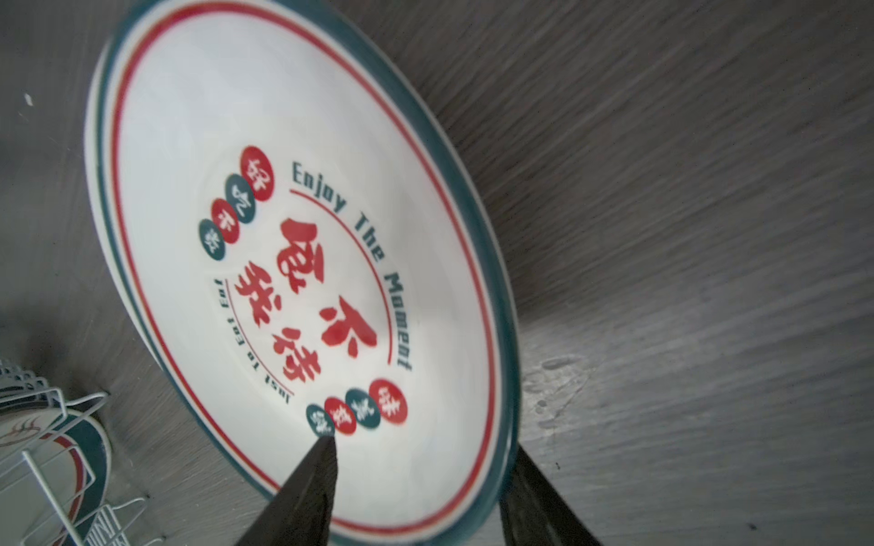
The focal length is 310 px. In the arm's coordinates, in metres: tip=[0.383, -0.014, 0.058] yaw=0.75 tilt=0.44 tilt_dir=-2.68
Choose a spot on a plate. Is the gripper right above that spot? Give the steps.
Plate: pixel (302, 251)
Going straight down, the gripper lands at: (438, 422)
Offset right in the picture ≈ -0.065 m
Offset up in the picture ≈ 0.047 m
Picture right, in the arm's axes = (cos(yaw), sin(yaw)) = (cos(0.75), sin(0.75)) = (0.732, 0.682)
Picture up, in the arm's axes = (-sin(yaw), cos(yaw)) = (-0.682, 0.732)
Move = offset right × picture right + offset up × picture up = -0.065 × (0.732, 0.682) + 0.047 × (-0.682, 0.732) = (-0.080, -0.010) m
Target = tip + move = (0.383, -0.014) + (-0.080, -0.010) = (0.303, -0.024) m
Length of the move = √((-0.080)² + (-0.010)²) = 0.081 m
Lined up (within 0.02 m)? 0.081 ≥ 0.02, so no
